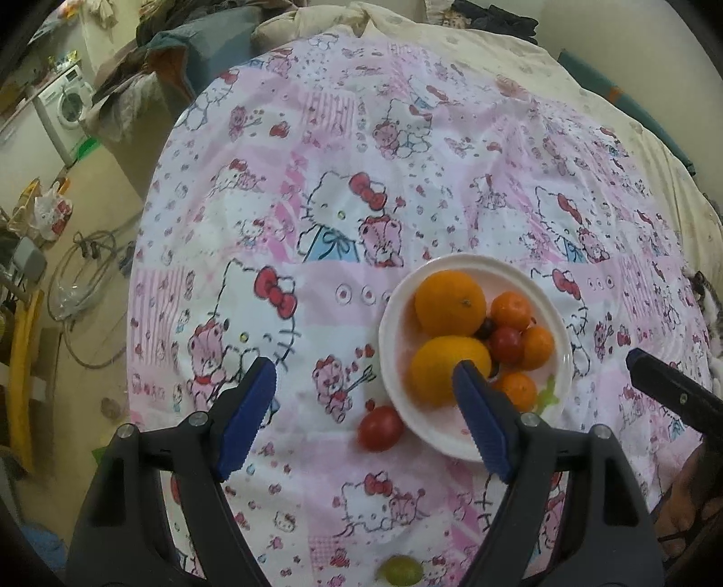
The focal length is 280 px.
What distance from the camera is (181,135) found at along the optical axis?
24.9cm

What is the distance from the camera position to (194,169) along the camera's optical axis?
27.3cm

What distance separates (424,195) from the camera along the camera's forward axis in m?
0.30

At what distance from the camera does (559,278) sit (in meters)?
0.28

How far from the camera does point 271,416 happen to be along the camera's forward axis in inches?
7.34

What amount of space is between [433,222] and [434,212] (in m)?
0.01

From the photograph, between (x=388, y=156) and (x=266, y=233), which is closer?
(x=266, y=233)

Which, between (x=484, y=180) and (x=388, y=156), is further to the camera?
(x=388, y=156)

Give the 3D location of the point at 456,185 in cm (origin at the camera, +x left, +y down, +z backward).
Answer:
(-11.5, -13.0, -31.5)

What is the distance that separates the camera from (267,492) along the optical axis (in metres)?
0.16

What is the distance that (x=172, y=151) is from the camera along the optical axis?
245mm

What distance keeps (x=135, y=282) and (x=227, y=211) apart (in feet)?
0.43

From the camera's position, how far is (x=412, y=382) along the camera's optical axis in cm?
21.5

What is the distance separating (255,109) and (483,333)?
400 mm

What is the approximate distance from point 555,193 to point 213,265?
1.553ft

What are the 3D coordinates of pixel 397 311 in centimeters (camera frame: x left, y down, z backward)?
(-2.9, 1.8, -23.7)

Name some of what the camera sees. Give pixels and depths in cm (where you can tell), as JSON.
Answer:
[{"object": "white plate", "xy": [393, 361], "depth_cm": 21.7}, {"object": "round table", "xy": [316, 189], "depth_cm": 29.8}, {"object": "green grape", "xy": [400, 570]}]

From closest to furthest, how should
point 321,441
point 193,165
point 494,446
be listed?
1. point 494,446
2. point 321,441
3. point 193,165
